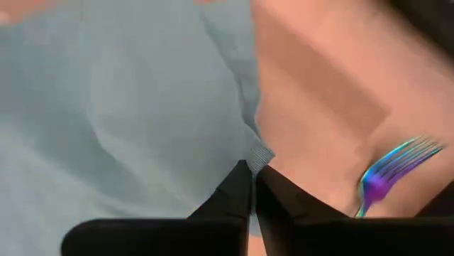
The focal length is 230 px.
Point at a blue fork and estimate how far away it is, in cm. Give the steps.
Position in the image: (420, 148)
Edges: (360, 197), (429, 138)
Apparent size = √((429 - 360)² + (197 - 138)²) = 91 px
Actual size ≈ 7.1 cm
Depth = focal length × actual size / apparent size = 230 × 7.1 / 91 = 17.9 cm
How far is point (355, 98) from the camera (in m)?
0.18
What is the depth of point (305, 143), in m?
0.19
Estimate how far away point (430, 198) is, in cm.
18.7
